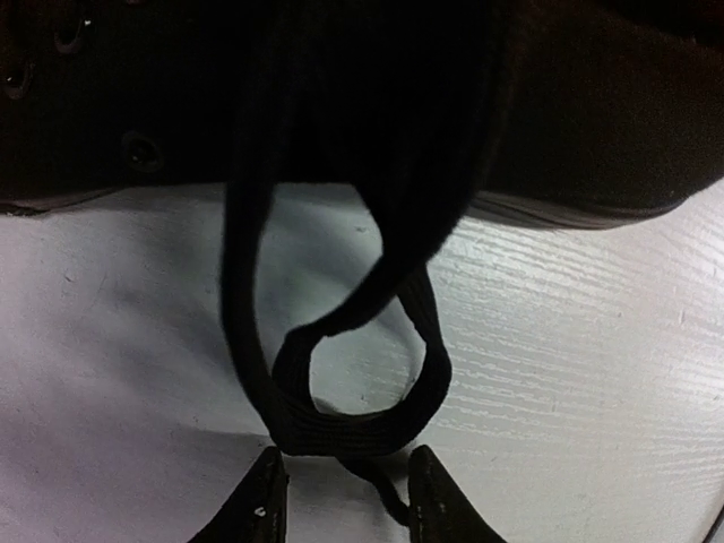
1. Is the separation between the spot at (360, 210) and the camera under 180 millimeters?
yes
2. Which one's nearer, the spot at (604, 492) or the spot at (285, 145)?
the spot at (285, 145)
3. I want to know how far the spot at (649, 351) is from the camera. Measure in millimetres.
96 millimeters
